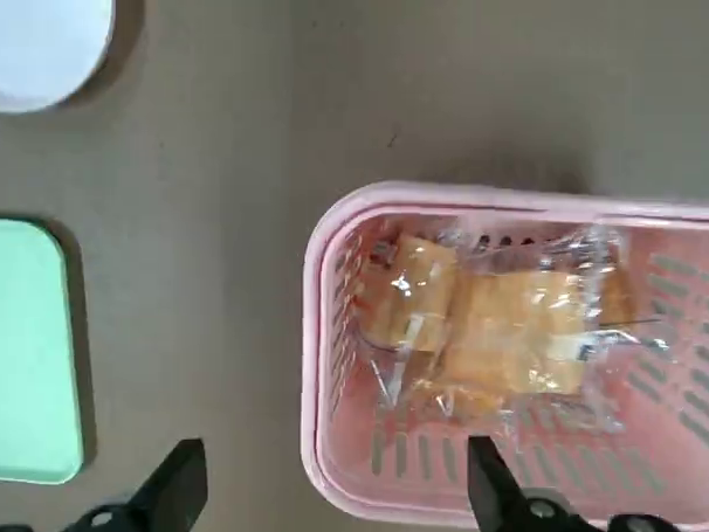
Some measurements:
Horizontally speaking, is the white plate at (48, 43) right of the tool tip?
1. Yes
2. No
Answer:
2
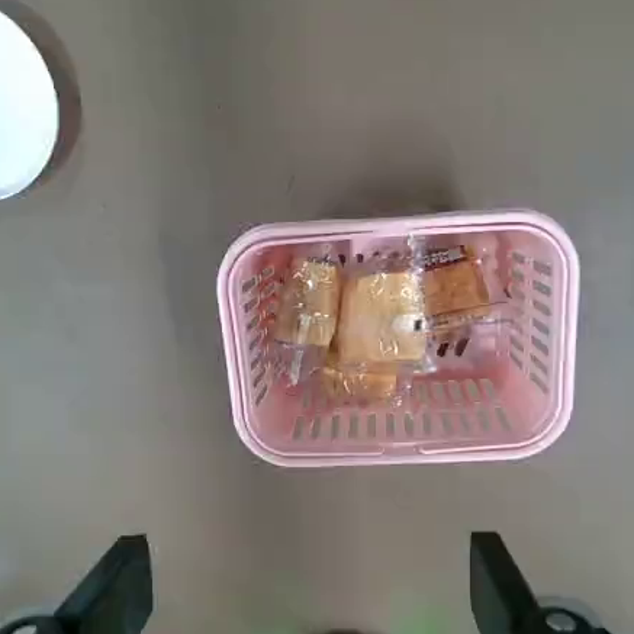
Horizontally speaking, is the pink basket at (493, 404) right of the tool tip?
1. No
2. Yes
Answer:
2
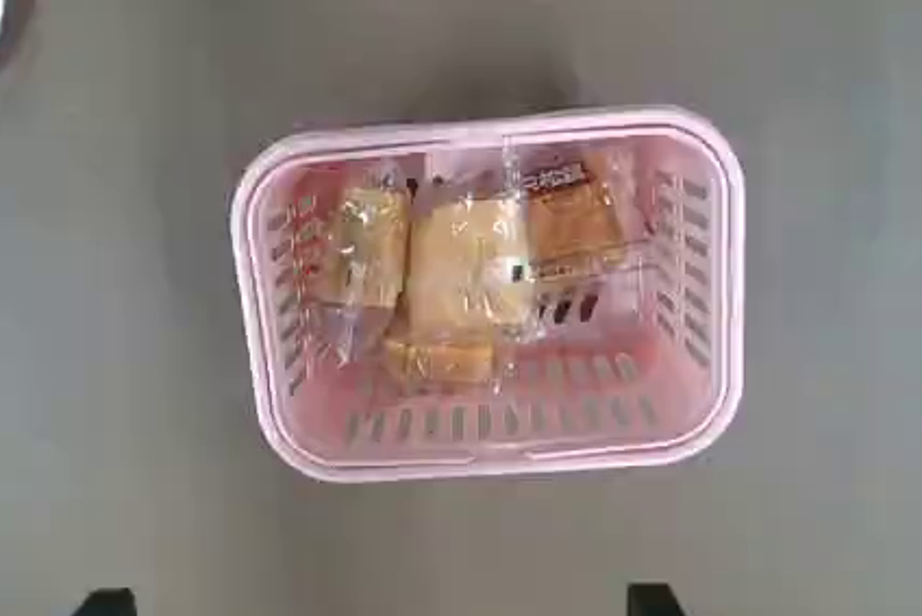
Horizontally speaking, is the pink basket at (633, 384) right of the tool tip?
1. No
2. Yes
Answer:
2
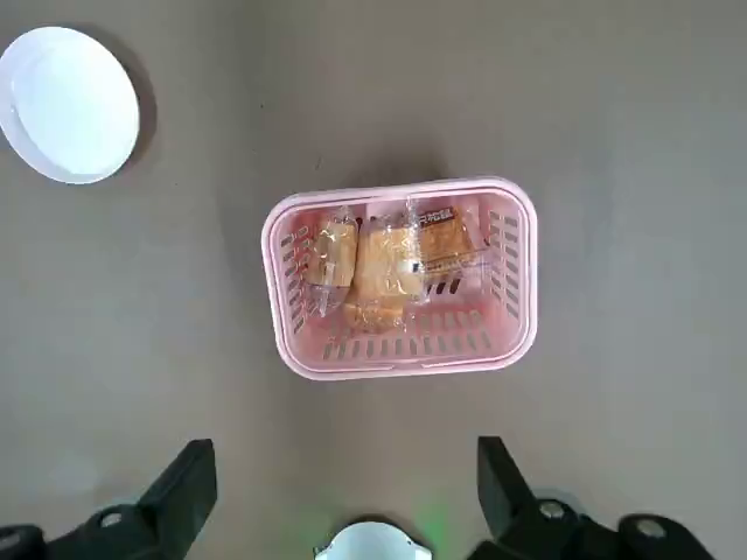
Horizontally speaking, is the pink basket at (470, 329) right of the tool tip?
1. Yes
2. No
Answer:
1
